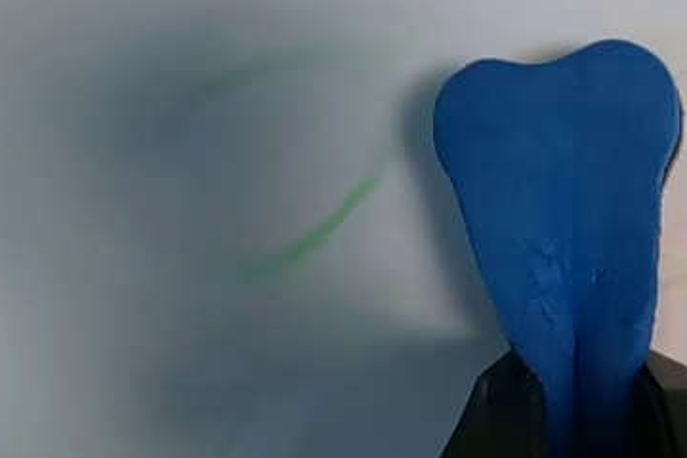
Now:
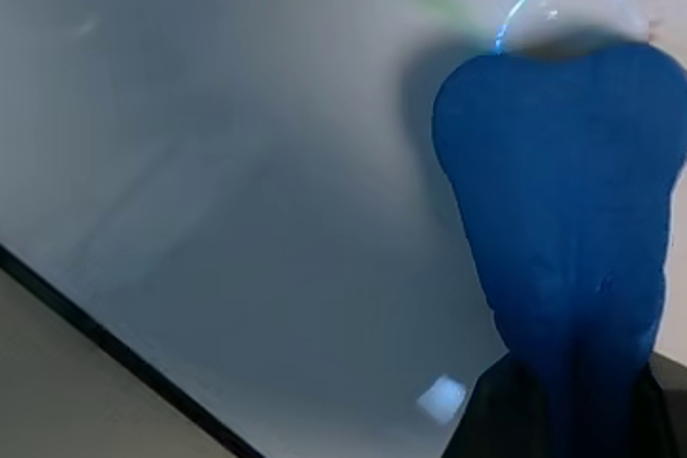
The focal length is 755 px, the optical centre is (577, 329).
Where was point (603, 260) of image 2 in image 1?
moved
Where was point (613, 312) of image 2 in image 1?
moved
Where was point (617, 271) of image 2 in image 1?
moved
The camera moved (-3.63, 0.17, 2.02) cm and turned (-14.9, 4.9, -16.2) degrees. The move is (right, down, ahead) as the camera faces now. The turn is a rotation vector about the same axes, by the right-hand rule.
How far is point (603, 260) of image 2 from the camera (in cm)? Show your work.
Same point in image 1: it moved, so can't triangulate
Depth ≈ 11.6 cm
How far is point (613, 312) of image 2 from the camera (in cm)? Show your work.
Same point in image 1: it moved, so can't triangulate
Depth ≈ 11.8 cm
